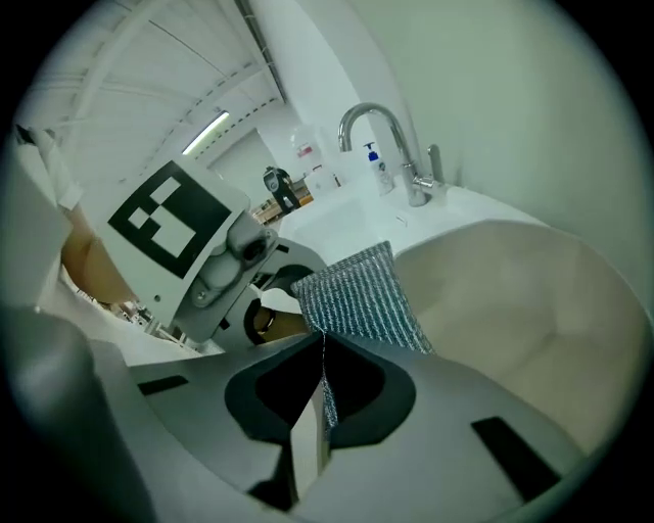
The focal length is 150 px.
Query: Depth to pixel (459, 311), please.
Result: ~15 cm.
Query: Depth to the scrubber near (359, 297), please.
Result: ~12 cm.
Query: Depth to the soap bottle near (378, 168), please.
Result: ~43 cm.
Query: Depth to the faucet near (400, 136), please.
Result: ~26 cm.
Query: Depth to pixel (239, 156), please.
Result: ~320 cm.
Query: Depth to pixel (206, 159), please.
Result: ~311 cm.
